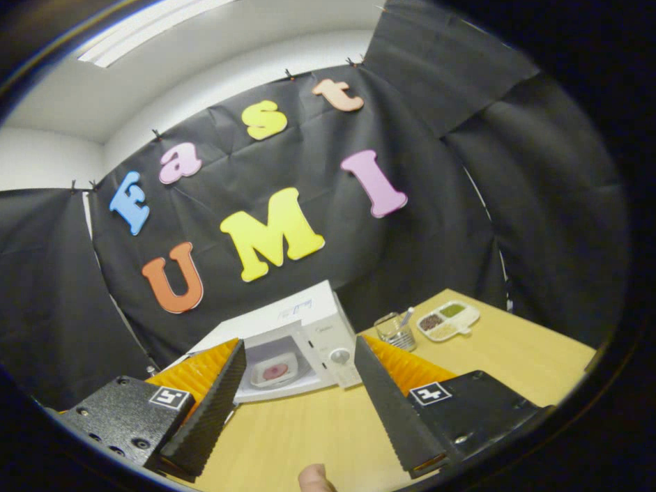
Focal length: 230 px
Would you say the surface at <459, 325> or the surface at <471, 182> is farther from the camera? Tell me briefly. Farther: the surface at <471, 182>
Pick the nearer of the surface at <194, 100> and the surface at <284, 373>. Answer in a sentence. Pretty sure it's the surface at <284, 373>.
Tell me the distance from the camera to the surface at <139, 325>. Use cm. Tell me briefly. Approximately 81.2 centimetres.
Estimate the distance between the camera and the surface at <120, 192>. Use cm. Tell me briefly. 85.9 centimetres or so.
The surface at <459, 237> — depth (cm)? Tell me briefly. Approximately 92.5 centimetres.
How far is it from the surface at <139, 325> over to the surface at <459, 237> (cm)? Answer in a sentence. My estimate is 170.1 centimetres.
